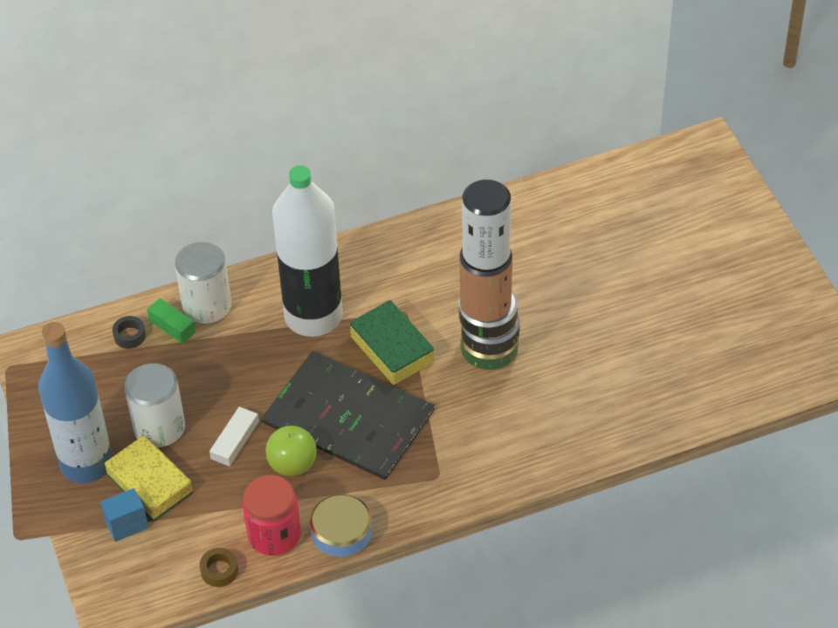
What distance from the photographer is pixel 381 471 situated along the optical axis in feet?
9.883

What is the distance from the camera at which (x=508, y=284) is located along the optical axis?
301.1 cm

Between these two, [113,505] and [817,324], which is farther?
[817,324]

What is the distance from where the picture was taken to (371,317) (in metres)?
3.153

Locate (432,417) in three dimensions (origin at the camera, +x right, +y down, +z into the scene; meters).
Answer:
(0.019, 0.149, 3.081)

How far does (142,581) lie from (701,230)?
1019 millimetres

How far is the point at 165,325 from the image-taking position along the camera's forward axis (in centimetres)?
317.4

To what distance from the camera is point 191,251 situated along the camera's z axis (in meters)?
3.142

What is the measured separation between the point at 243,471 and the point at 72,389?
0.970 feet

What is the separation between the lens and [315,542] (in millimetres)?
2937

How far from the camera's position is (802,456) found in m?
3.992

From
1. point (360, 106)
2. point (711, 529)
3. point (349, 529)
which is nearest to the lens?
point (349, 529)

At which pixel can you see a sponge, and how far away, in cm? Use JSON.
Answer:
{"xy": [392, 342], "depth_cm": 312.4}

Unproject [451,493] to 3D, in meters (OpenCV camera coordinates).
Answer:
(0.046, 0.251, 2.998)

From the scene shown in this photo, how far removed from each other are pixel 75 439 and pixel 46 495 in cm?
12.3

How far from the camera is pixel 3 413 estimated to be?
3.684 m

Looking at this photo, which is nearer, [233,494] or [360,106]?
[233,494]

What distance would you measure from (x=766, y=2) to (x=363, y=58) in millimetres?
1666
